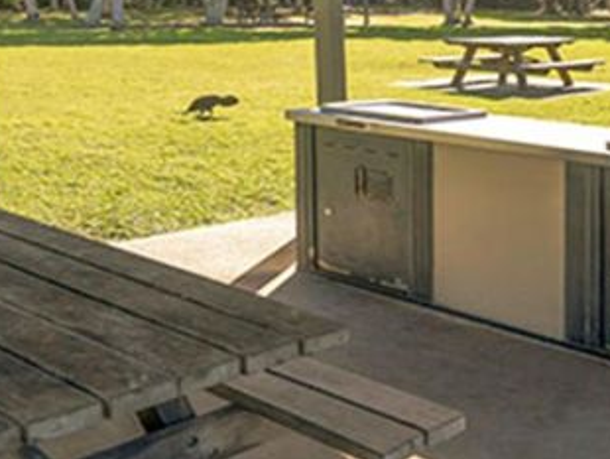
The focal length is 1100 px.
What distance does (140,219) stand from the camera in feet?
26.1

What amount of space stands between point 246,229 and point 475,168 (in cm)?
253

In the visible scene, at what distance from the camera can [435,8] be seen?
40.1 m

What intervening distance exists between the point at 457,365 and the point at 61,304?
2.38 metres

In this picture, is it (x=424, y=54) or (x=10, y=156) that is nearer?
(x=10, y=156)

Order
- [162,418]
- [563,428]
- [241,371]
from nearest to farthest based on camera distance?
[241,371] → [162,418] → [563,428]

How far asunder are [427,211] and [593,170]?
1025mm

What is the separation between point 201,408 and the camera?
430 cm

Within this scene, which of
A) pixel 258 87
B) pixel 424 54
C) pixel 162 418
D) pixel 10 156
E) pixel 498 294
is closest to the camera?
pixel 162 418

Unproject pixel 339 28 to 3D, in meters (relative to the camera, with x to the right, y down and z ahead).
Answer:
(0.21, -1.26, 6.87)

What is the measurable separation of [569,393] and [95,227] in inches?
170

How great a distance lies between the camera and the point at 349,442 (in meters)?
2.54

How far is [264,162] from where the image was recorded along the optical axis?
996 centimetres

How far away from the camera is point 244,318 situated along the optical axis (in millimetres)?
2602

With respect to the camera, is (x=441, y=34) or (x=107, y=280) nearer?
(x=107, y=280)

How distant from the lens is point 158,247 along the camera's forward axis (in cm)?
680

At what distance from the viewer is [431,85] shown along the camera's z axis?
15310mm

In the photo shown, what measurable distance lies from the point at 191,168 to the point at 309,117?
3.92 m

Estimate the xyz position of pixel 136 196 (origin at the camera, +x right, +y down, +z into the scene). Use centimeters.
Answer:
(-134, -27, 872)

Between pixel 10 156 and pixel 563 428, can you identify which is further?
pixel 10 156

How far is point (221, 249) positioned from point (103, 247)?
3.48 metres

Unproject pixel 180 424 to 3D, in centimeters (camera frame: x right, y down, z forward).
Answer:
(-32, 49, 279)

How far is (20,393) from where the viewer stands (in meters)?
2.15
